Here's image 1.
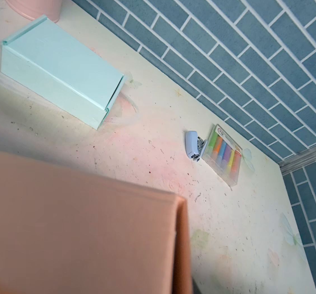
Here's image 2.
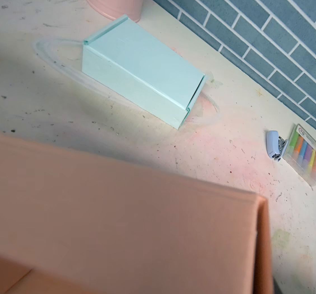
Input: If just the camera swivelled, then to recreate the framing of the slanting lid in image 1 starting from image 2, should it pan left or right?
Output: right
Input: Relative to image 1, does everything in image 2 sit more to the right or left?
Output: right
